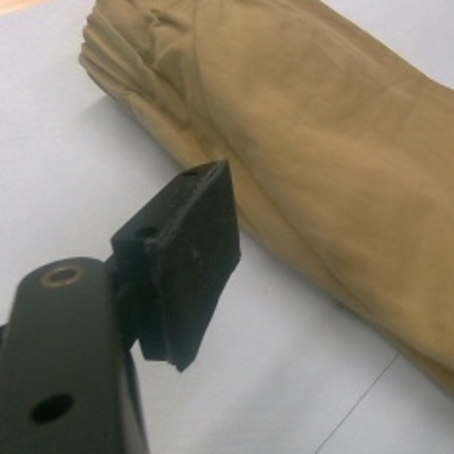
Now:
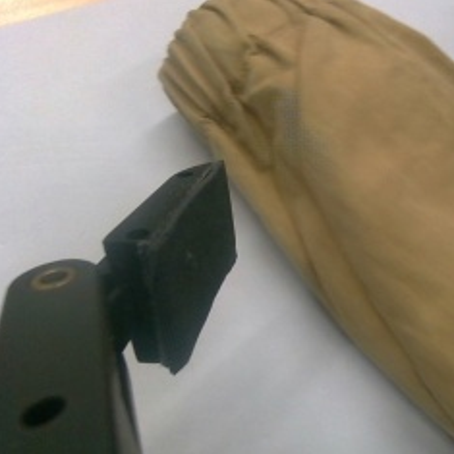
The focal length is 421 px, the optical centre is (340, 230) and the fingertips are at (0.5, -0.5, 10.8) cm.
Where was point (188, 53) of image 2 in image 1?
[101, 34]
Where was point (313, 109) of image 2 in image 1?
[210, 60]
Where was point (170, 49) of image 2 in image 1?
[85, 33]
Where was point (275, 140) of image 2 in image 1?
[187, 97]
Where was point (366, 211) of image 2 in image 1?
[264, 137]
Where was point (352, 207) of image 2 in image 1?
[252, 135]
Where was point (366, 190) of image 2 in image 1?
[263, 121]
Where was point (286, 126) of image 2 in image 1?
[192, 81]
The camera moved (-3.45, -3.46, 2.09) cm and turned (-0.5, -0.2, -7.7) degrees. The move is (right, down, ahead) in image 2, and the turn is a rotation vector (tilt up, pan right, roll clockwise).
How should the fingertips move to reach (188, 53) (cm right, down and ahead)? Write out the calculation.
In image 1: (101, 34)
Lens distortion: small
With the camera's turn undone = (101, 34) rotated by (0.5, 0.2, 7.7) degrees = (131, 0)
Shift in x = 131 - 188 = -57 px
Pixels from centre = 131 - 340 = -209 px
Depth = (focal length * move right - pixels from centre * move ahead) / shift = (421 * (-3.45) - (-209) * 2.09) / (-57) = (-1452.45 - (-436.81)) / (-57) = -1015.64 / (-57) = 17.8 cm
Right of the camera = (x - centre x) * depth / focal length = (188 - 340) * 17.8 / 421 = -6.4 cm
Down from the camera = (y - centre y) * depth / focal length = (53 - 230) * 17.8 / 421 = -7.5 cm
From the fingertips = (right, down, depth) - fingertips = (-6.4, -7.5, 17.8) - (0.5, -0.5, 10.8) = (-6.9, -7.0, 7.0) cm
Is that point where the fingertips would close? no
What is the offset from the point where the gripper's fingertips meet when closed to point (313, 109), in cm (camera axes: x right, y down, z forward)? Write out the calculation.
In image 1: (210, 60)
Lens distortion: small
With the camera's turn undone = (210, 60) rotated by (0.5, 0.2, 7.7) degrees = (235, 40)
Shift in x = 235 - 313 = -78 px
Pixels from centre = 235 - 340 = -105 px
Depth = (focal length * move right - pixels from centre * move ahead) / shift = (421 * (-3.45) - (-105) * 2.09) / (-78) = (-1452.45 - (-219.45)) / (-78) = -1233 / (-78) = 15.8 cm
Right of the camera = (x - centre x) * depth / focal length = (313 - 340) * 15.8 / 421 = -1.0 cm
Down from the camera = (y - centre y) * depth / focal length = (109 - 230) * 15.8 / 421 = -4.5 cm
From the fingertips = (right, down, depth) - fingertips = (-1.0, -4.5, 15.8) - (0.5, -0.5, 10.8) = (-1.5, -4.0, 5.0) cm
Is that point where the fingertips would close? no
